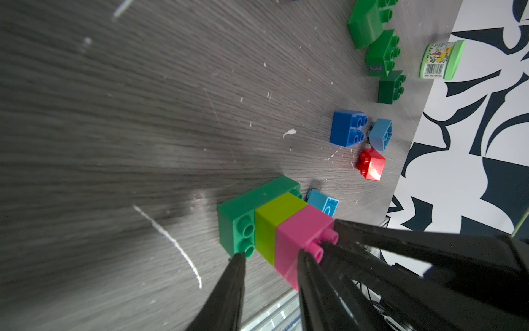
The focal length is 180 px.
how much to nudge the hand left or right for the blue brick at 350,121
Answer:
0.078 meters right, more or less.
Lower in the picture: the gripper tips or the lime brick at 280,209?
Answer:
In the picture, the gripper tips appear lower than the lime brick at 280,209.
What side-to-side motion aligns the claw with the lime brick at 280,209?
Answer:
It comes to 0.007 meters right.
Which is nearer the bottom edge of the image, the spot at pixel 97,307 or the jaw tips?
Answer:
The spot at pixel 97,307 is nearer the bottom of the image than the jaw tips.
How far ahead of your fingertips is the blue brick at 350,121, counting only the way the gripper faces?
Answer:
The blue brick at 350,121 is 0.113 meters ahead.
